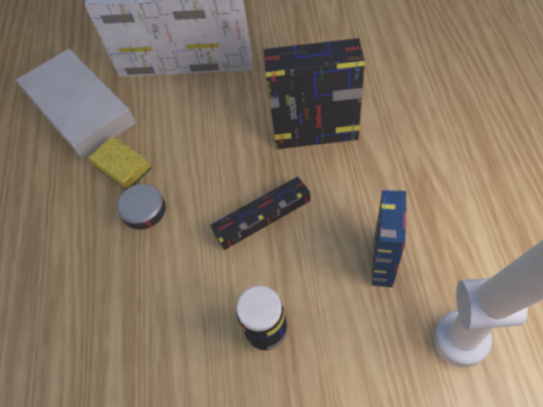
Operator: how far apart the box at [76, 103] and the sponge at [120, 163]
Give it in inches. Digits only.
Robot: 7.2
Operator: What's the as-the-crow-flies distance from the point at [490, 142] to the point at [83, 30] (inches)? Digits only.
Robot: 38.4
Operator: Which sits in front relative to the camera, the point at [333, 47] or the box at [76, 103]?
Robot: point at [333, 47]
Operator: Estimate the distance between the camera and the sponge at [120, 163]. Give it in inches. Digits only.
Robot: 41.1
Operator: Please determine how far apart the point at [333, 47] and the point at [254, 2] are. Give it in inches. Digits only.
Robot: 19.1
